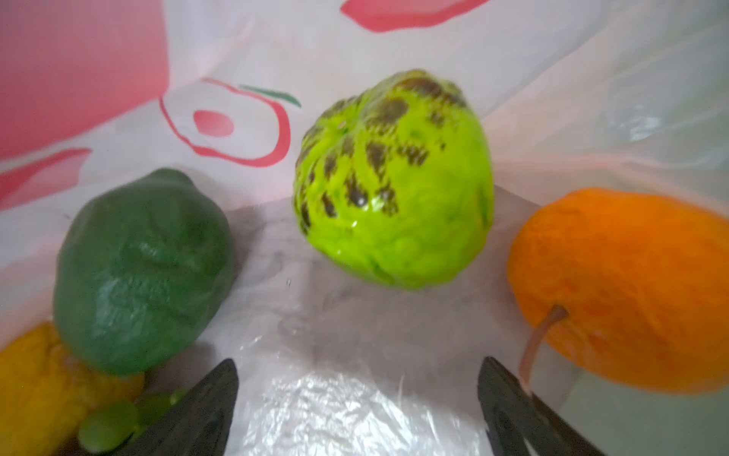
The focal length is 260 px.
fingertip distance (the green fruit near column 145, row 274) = 8.9 cm
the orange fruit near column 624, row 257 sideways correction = right 7.4 cm
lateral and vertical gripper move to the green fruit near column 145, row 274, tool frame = left 8.2 cm and up 2.7 cm
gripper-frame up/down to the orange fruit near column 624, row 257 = up 4.9 cm
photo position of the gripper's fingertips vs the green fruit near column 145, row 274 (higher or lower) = lower
